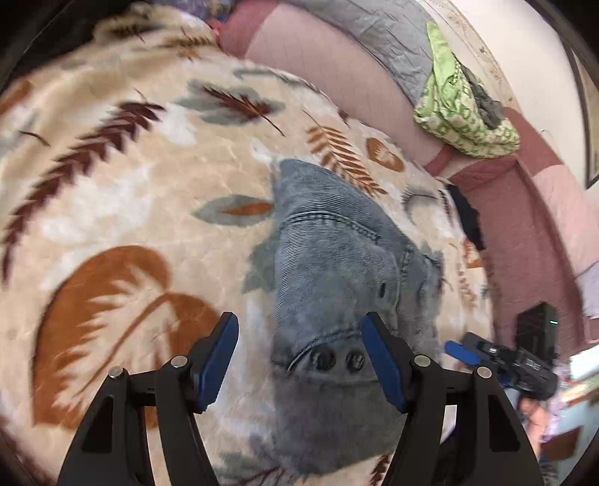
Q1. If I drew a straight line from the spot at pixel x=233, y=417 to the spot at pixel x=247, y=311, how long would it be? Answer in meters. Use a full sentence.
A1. From the spot at pixel x=233, y=417 to the spot at pixel x=247, y=311 it is 0.074 metres.

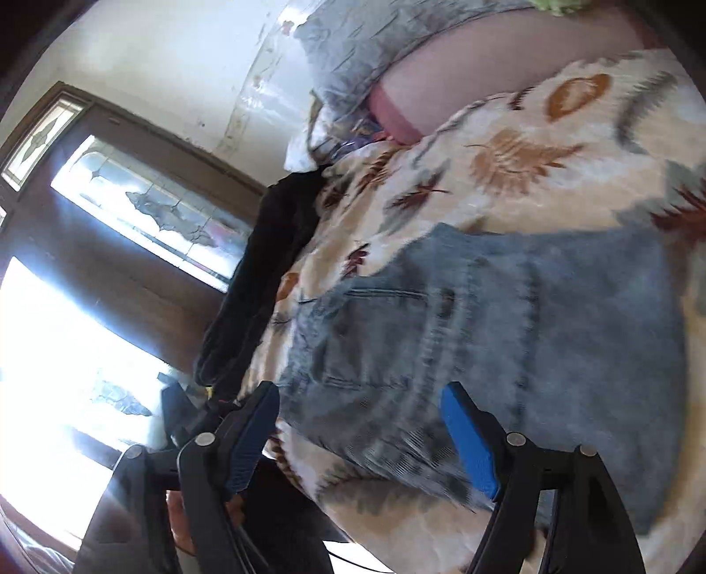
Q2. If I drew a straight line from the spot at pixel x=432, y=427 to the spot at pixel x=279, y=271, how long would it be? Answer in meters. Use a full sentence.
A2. From the spot at pixel x=432, y=427 to the spot at pixel x=279, y=271 it is 0.594 metres.

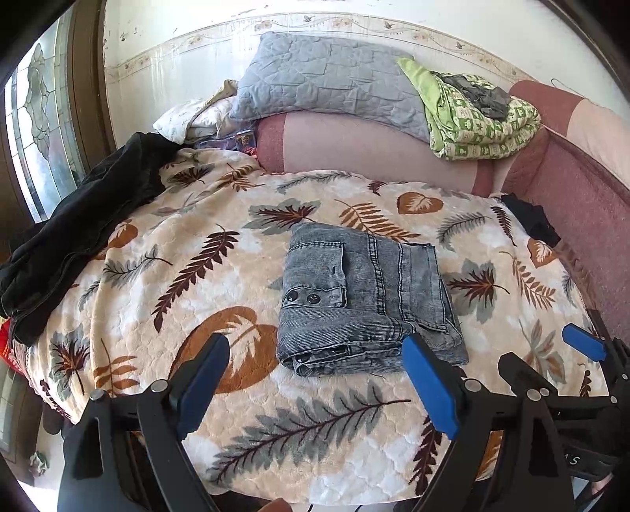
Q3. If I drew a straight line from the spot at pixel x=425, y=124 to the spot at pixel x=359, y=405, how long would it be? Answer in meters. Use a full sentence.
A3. From the spot at pixel x=425, y=124 to the spot at pixel x=359, y=405 it is 0.683 metres.

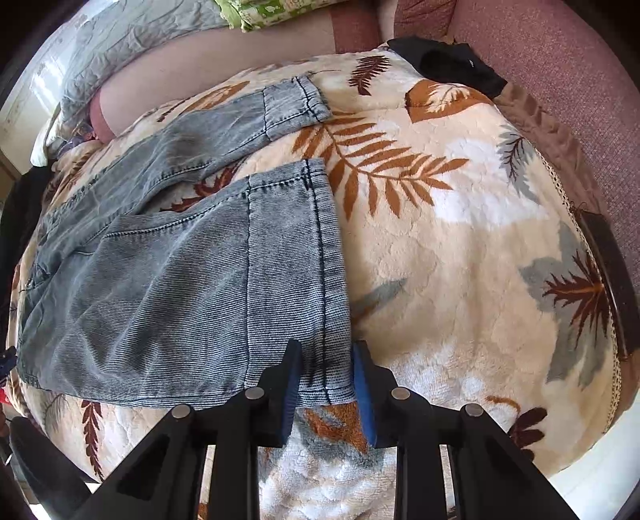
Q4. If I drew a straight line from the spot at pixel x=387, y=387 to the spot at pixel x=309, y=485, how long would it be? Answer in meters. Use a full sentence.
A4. From the spot at pixel x=387, y=387 to the spot at pixel x=309, y=485 it is 0.087 metres.

